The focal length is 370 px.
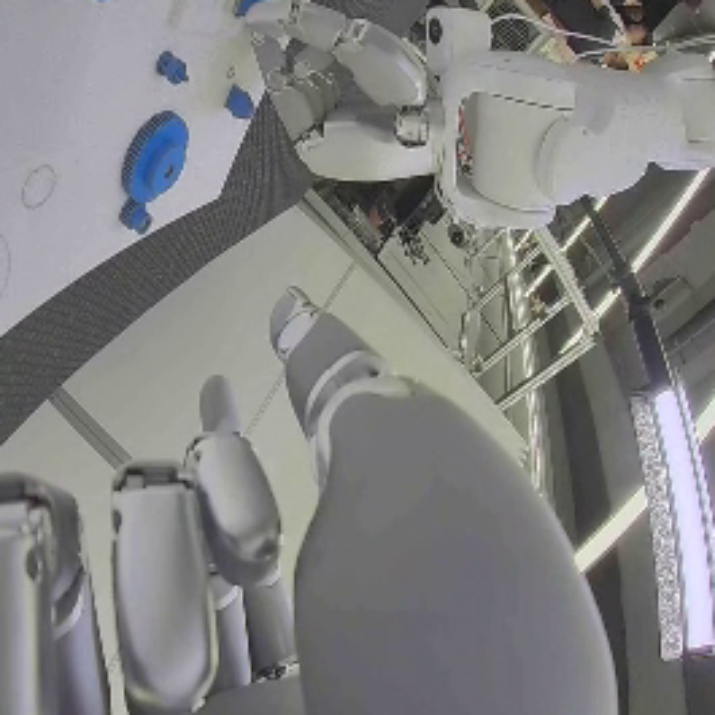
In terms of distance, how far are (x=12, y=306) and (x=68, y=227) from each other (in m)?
0.059

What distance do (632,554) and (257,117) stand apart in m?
2.547

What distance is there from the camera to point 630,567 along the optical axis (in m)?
1.742

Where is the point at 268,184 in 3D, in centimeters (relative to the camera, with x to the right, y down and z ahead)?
(-13.5, -22.6, 56.2)

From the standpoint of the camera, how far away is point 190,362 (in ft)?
3.597

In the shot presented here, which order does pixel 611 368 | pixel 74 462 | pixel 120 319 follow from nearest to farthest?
pixel 120 319, pixel 74 462, pixel 611 368

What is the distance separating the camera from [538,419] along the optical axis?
2.594 metres

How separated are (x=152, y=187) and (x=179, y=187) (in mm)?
82

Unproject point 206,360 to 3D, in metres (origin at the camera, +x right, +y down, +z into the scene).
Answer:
(-0.487, -0.005, 1.122)

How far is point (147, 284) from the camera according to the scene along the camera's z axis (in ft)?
1.261

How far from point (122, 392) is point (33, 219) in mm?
983

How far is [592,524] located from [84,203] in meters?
2.826

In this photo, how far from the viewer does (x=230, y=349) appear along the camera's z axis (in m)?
1.164

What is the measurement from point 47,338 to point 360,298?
1.176 m

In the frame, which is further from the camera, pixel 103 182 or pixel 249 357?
pixel 249 357

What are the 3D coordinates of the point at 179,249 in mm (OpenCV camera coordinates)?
(-214, -115, 415)

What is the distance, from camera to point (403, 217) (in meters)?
2.048

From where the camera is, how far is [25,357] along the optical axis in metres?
0.222

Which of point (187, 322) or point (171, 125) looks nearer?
point (171, 125)

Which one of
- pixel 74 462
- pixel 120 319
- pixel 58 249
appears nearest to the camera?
pixel 58 249

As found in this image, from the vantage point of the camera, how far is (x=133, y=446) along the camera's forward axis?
96.8 cm

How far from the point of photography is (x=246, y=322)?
1.197 m
